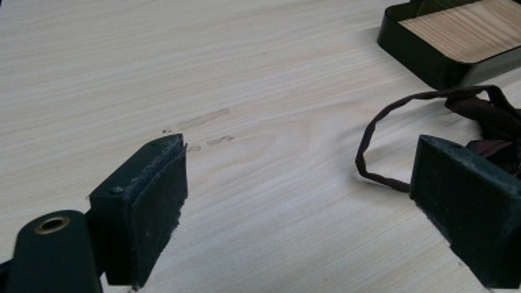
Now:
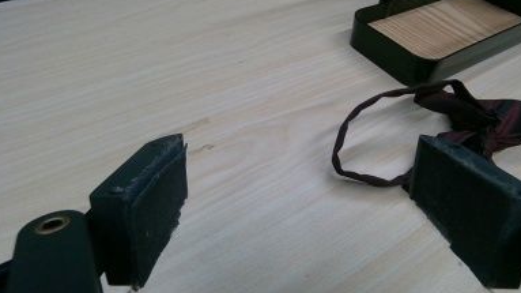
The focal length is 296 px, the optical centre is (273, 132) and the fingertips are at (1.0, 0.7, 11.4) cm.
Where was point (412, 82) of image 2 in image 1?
[442, 85]
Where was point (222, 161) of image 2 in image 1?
[241, 154]
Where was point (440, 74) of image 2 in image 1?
[472, 79]
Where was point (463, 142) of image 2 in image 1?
[496, 152]
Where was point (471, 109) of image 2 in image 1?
[507, 118]
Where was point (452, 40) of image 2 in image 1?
[486, 44]
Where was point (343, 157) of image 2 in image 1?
[368, 159]
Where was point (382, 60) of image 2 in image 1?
[411, 61]
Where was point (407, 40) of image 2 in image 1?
[438, 41]
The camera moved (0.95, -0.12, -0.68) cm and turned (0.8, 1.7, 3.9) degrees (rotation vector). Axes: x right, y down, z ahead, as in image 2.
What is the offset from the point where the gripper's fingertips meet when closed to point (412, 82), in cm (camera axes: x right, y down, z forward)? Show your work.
Match in image 1: (442, 85)
Lens distortion: small
Corrected for the turn = (442, 85) rotated by (-0.8, -1.7, -3.9) degrees = (427, 79)
Disparity in x = 427 - 412 = 15 px
Pixels from centre = 427 - 273 = 154 px
Depth = (focal length × move right - pixels from centre × move ahead) / disparity = (296 × 0.95 - 154 × (-0.68)) / 15 = (281.2 - (-104.72)) / 15 = 385.92 / 15 = 25.7 cm
Right of the camera = (x - centre x) × depth / focal length = (412 - 273) × 25.7 / 296 = 12.1 cm
Down from the camera = (y - centre y) × depth / focal length = (82 - 132) × 25.7 / 296 = -4.3 cm
Offset = (right, down, depth) - fingertips = (12.1, -4.3, 25.7) - (1.0, 0.7, 11.4) = (11.1, -5.0, 14.3) cm
Between the fingers? no
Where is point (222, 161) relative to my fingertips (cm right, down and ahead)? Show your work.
Match in image 1: (241, 154)
Lens distortion: small
Corrected for the turn = (241, 154) rotated by (-0.8, -1.7, -3.9) degrees = (234, 161)
Disparity in x = 234 - 222 = 12 px
Pixels from centre = 234 - 273 = -39 px
Depth = (focal length × move right - pixels from centre × move ahead) / disparity = (296 × 0.95 - (-39) × (-0.68)) / 12 = (281.2 - 26.52) / 12 = 254.68 / 12 = 21.2 cm
Right of the camera = (x - centre x) × depth / focal length = (222 - 273) × 21.2 / 296 = -3.7 cm
Down from the camera = (y - centre y) × depth / focal length = (161 - 132) × 21.2 / 296 = 2.1 cm
Offset = (right, down, depth) - fingertips = (-3.7, 2.1, 21.2) - (1.0, 0.7, 11.4) = (-4.7, 1.4, 9.8) cm
Between the fingers? no
